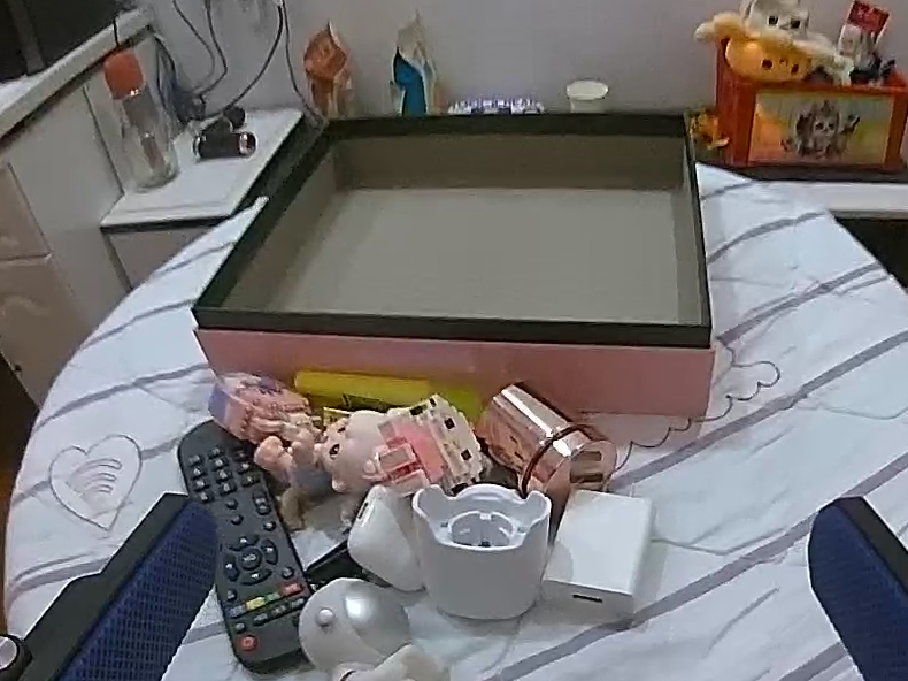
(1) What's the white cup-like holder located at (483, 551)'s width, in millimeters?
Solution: About 53 millimeters, judging by the image.
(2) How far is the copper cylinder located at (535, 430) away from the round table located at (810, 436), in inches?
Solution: Approximately 5.7 inches.
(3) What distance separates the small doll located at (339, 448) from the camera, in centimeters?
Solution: About 31.3 centimeters from the camera.
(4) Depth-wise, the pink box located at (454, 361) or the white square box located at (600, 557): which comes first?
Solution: The white square box, I think.
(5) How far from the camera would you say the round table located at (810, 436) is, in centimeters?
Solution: That's 33.6 centimeters.
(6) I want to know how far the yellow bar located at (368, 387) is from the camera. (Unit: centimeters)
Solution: Around 36.8 centimeters.
